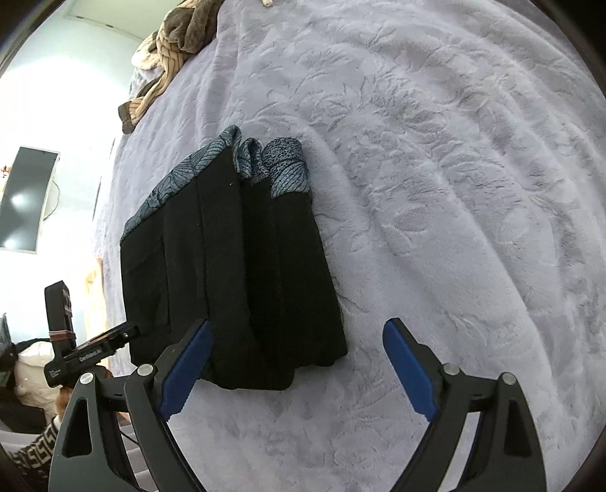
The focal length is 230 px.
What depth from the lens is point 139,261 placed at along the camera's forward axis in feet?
0.73

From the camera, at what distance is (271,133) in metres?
0.20

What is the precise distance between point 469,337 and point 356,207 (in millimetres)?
113

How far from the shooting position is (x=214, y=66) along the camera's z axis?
0.29 metres

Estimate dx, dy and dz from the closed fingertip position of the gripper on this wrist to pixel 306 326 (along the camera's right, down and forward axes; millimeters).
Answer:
(4, 6, 10)

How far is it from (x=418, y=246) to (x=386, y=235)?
0.02 meters

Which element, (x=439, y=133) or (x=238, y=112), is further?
(x=238, y=112)

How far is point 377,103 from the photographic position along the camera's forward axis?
0.487 feet

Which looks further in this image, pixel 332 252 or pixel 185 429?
pixel 185 429

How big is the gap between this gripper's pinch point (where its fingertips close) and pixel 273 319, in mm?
21

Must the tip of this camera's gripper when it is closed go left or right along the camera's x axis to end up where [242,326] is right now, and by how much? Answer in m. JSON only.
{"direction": "left", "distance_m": 0.036}

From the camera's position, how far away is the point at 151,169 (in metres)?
0.33

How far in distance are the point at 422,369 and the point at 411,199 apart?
0.342 feet

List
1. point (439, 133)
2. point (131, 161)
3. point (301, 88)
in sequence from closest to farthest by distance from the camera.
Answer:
1. point (439, 133)
2. point (301, 88)
3. point (131, 161)

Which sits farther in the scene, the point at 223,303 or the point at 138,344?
the point at 138,344

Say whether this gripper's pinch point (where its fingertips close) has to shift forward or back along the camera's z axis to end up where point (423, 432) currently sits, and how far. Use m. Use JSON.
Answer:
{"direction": "back", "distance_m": 0.028}

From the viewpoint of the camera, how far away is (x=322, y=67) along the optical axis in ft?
0.60

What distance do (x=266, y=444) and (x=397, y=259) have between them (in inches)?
7.54

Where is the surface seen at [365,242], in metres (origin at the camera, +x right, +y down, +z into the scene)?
(0.043, -0.010, 0.147)

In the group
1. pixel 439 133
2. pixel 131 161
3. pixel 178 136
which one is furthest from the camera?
pixel 131 161

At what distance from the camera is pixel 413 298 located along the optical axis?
0.13 meters

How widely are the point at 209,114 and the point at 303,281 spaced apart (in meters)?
0.28

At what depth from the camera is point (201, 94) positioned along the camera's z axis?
0.952ft

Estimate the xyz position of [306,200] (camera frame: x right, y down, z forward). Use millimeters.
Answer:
(5, -38, 155)

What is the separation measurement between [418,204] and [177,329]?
0.698 feet

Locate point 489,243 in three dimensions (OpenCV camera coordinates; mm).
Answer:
(113, -8, 103)

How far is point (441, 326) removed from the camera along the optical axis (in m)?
0.11
